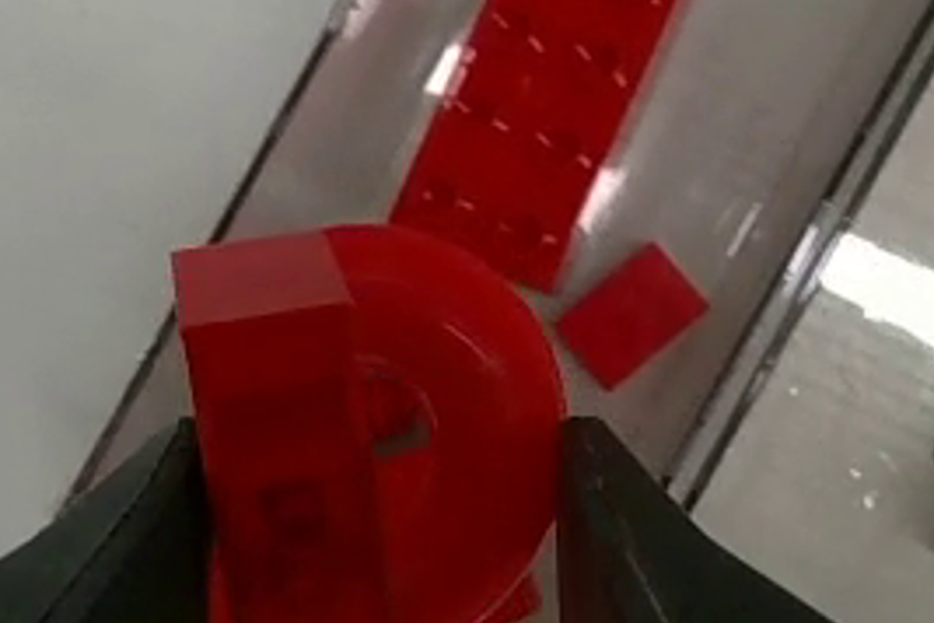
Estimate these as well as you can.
<question>In the picture, would the red rounded lego at 365,470 be moved right or left to get to the small red tile?</question>
<answer>right</answer>
<question>Seen from the wrist camera, is moving the flat red brick at 543,89 toward the red rounded lego at 365,470 a move to the right or to the left?</question>
<answer>left</answer>
<question>Which vertical direction in the image is the small red tile from the flat red brick at 543,89? Answer up or down.</question>
<answer>down</answer>
<question>does moving the red rounded lego at 365,470 to the flat red brick at 543,89 mean bringing it closer to the camera or farther from the camera?</question>
<answer>farther</answer>
<question>Answer farther or closer: relative to the camera, which way must the red rounded lego at 365,470 move to reach the small red tile?</question>
<answer>farther</answer>
<question>On screen, must the red rounded lego at 365,470 move down or up to reach the flat red brick at 543,89?</question>
<answer>up</answer>
